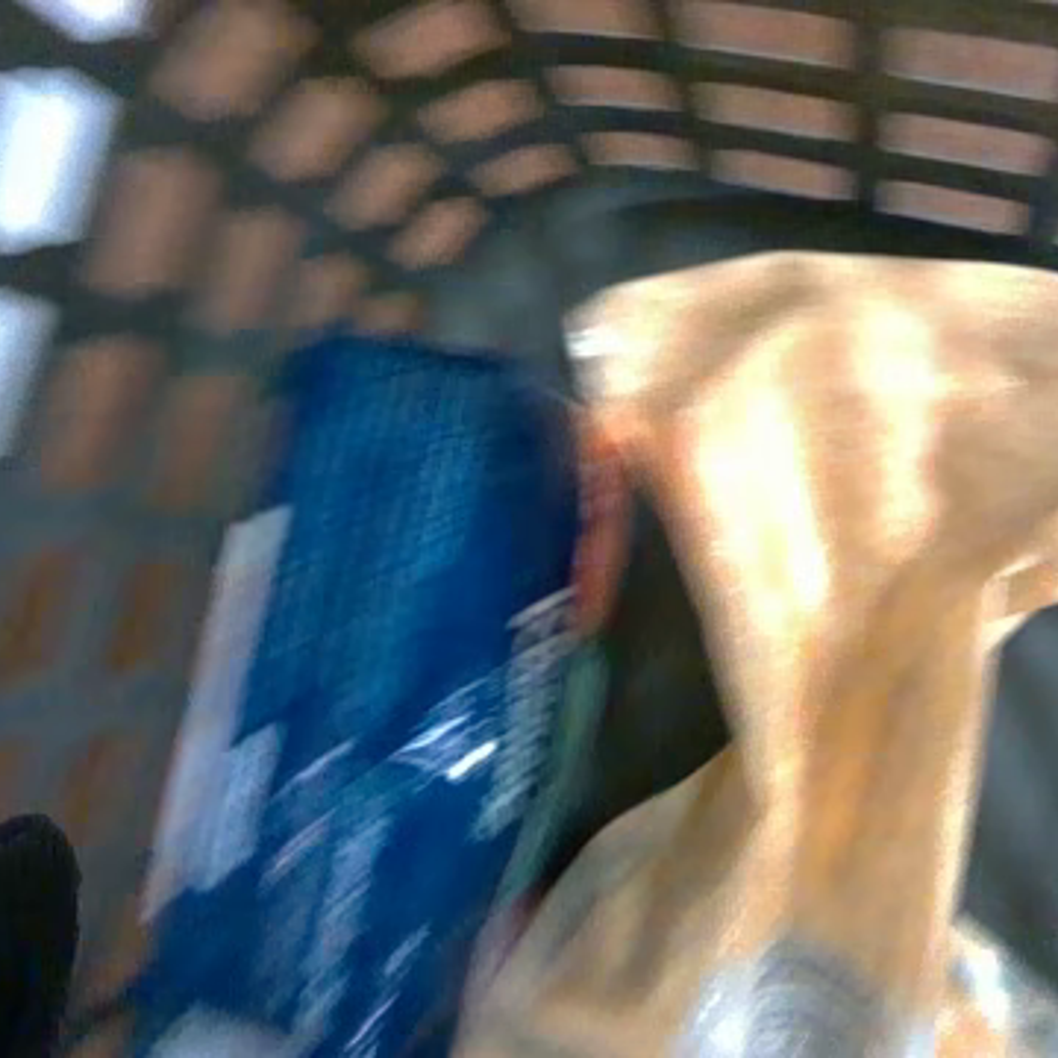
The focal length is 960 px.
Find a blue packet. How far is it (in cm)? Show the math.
Position in the image: (407, 671)
Endpoints: (244, 688), (541, 759)
Size in the image = √((541 − 244)² + (759 − 688)²) = 305 px
Real size ≈ 5.7 cm
Distance = focal length × real size / size in the image = 960 × 5.7 / 305 = 17.9 cm
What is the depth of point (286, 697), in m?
0.172
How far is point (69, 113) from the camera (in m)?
0.146
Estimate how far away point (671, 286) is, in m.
0.203
